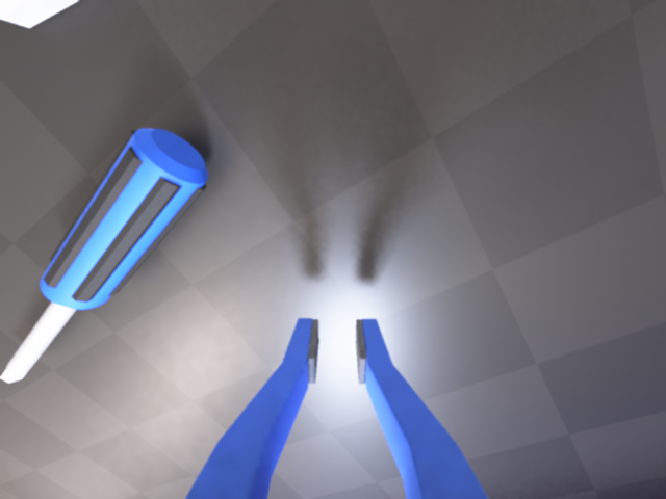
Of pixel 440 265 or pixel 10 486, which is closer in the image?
pixel 440 265

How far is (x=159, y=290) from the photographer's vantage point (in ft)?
0.40

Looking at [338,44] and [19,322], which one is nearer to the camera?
[338,44]

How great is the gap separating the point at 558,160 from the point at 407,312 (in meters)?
0.08

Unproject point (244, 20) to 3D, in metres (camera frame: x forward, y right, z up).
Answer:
(0.079, -0.026, 0.068)

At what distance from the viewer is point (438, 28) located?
7.7cm

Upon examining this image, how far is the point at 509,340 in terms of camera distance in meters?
0.12

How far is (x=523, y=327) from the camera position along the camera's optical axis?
0.380 ft

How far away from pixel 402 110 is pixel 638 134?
73mm

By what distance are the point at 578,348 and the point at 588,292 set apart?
30 mm

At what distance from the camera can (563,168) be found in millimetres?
89

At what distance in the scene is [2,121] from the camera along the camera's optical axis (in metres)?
0.10

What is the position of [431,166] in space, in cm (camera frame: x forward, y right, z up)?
(9.2, 3.4, 2.8)

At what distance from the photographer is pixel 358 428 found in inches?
5.99

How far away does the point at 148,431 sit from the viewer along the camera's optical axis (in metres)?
0.17

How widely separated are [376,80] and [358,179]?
3.0 cm

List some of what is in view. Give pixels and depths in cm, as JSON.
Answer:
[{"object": "screwdriver", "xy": [114, 232], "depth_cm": 8.6}]

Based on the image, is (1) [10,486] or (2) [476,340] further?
(1) [10,486]
